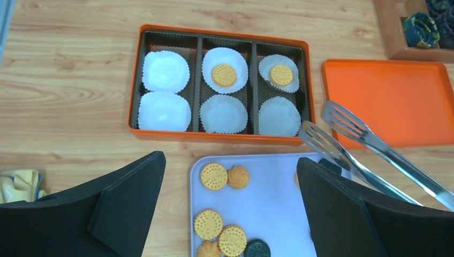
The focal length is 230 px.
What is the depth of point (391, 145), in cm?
48.7
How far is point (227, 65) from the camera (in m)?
0.457
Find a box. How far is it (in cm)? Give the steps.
Location: (217, 135)
Opposite edges: (131, 80), (311, 94)
Size in the image = √((311 − 131)² + (94 − 80)²) = 181 px
Physical size ≈ 32.7 cm
Distance from the camera = focal length × physical size ÷ size in the image = 230 × 32.7 ÷ 181 = 41.6 cm
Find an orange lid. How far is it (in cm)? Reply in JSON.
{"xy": [391, 102], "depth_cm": 51.6}
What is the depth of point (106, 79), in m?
0.428
